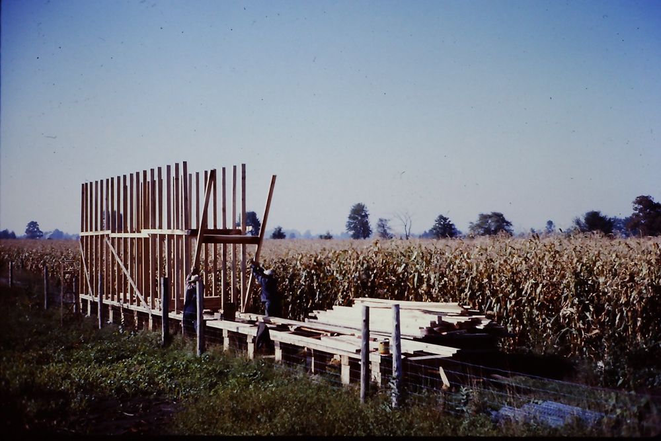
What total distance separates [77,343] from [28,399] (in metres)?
5.06

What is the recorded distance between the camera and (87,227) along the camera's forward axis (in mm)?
18250

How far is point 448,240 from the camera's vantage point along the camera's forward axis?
15.5m

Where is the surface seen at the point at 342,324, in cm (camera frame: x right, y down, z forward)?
(24, 217, 1137)

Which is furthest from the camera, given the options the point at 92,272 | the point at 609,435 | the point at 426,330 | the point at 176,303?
the point at 92,272

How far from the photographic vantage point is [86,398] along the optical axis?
8164 millimetres

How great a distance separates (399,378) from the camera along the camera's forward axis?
25.5 feet

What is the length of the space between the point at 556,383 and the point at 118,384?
23.6ft

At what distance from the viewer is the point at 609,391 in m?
7.93

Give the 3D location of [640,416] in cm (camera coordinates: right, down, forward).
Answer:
(348, 220, 614)

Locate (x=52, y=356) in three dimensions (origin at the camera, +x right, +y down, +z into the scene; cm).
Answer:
(-538, 264, 1059)

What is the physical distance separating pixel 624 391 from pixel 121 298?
13.2 metres

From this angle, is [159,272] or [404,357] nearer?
[404,357]

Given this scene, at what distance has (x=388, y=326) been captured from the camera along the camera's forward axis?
10.4 m

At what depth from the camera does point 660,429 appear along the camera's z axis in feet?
18.6

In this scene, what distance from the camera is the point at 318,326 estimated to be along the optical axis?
36.5ft

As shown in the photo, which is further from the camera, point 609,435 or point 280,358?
point 280,358

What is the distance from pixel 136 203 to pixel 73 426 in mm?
9078

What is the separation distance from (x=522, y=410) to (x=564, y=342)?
15.6ft

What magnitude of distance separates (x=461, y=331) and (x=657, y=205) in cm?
3037

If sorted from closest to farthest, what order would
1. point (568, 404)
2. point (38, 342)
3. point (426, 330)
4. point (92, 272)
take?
1. point (568, 404)
2. point (426, 330)
3. point (38, 342)
4. point (92, 272)

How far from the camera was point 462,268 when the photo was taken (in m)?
13.1

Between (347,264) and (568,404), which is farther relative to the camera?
(347,264)
